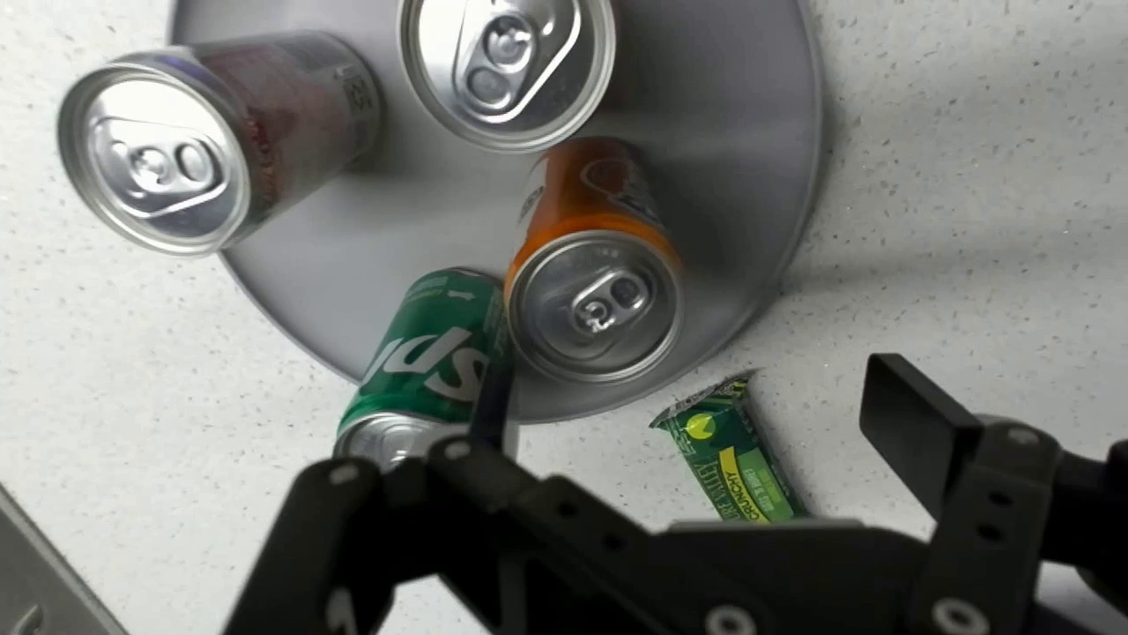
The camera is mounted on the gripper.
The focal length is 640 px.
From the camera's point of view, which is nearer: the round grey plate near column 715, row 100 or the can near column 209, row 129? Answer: can
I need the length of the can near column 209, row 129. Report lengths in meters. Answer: 0.107
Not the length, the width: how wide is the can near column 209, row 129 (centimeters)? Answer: 5.7
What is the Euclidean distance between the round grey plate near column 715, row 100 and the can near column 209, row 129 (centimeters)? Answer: 18.3
